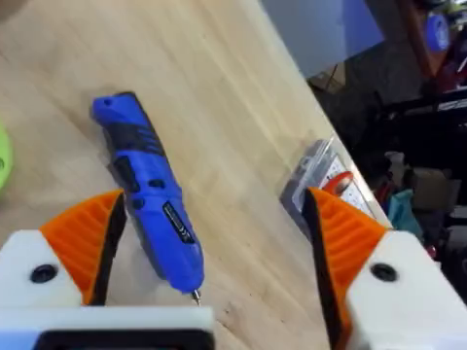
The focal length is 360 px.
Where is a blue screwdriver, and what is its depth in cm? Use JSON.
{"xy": [149, 210], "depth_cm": 32.4}
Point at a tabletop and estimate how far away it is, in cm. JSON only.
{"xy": [225, 116], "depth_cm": 43.5}
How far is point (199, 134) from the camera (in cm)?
41.0
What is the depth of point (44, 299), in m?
0.103
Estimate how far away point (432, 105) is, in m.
2.185
